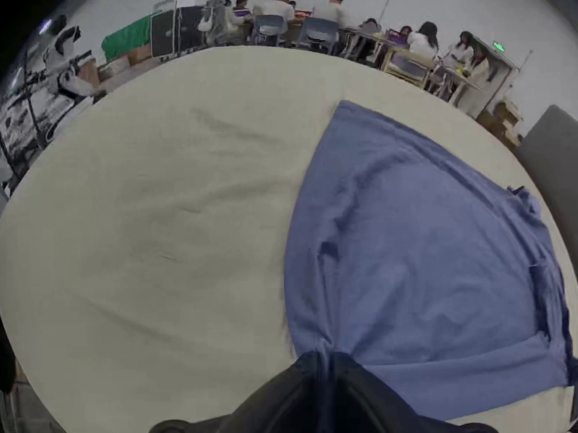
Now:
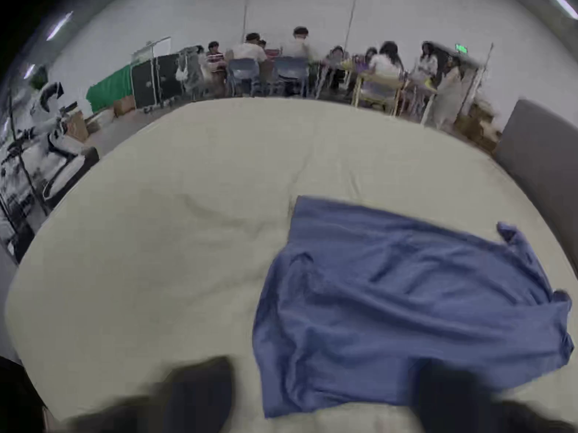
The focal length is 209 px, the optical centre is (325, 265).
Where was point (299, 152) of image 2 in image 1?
[333, 94]
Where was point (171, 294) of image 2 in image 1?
[179, 195]
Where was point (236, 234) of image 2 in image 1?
[264, 146]
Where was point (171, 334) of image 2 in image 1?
[171, 238]
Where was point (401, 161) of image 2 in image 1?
[432, 125]
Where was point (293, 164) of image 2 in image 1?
[327, 101]
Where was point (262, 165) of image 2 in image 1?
[295, 97]
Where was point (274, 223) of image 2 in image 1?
[307, 143]
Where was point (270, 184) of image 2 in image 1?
[303, 112]
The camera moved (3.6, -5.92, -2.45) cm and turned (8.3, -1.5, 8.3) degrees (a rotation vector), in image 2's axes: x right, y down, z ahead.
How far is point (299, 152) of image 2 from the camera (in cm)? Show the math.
Same point in image 1: (333, 94)
Lens distortion: too large to triangulate
Depth by eye ≈ 42.6 cm
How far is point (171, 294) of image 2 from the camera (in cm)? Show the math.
Same point in image 1: (179, 195)
Lens distortion: too large to triangulate
Depth by eye ≈ 20.8 cm
